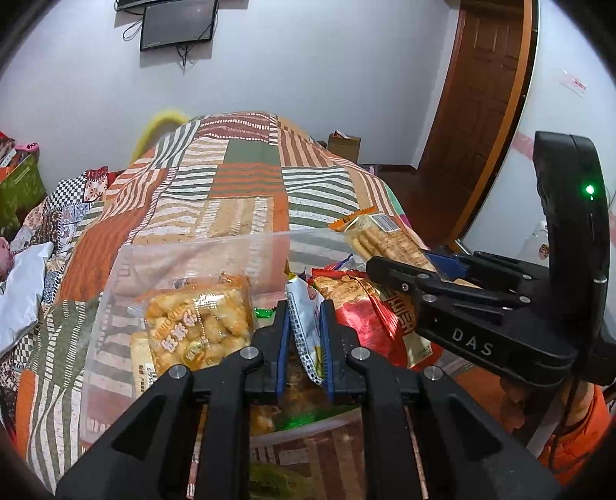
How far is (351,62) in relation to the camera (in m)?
1.189

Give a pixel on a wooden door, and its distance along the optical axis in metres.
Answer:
[481,96], 1.175 metres

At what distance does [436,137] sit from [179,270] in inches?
88.32

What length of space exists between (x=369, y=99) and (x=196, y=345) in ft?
6.035

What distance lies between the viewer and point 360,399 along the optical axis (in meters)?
0.062

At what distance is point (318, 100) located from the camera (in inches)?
52.25

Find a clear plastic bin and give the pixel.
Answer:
(200, 250)

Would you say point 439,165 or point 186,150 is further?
point 439,165

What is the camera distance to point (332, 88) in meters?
1.300

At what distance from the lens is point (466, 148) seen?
1.475 metres

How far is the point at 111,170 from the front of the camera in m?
1.004

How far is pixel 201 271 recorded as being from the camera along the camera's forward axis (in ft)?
0.726

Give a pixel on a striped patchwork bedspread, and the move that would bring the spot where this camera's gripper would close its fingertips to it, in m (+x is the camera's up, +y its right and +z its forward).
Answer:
(246, 185), offset (0.133, -0.095, 0.218)

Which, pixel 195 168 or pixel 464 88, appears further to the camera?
pixel 464 88

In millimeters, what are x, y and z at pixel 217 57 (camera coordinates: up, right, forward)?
(1032, -493, 891)

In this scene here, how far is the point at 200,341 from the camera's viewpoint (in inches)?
3.33

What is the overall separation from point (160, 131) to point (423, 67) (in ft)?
6.550

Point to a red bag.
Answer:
[370,308]

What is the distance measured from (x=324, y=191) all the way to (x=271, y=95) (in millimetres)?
1214

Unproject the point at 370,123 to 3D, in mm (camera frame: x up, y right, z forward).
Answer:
(967, 477, 1608)

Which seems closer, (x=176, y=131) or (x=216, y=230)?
(x=216, y=230)
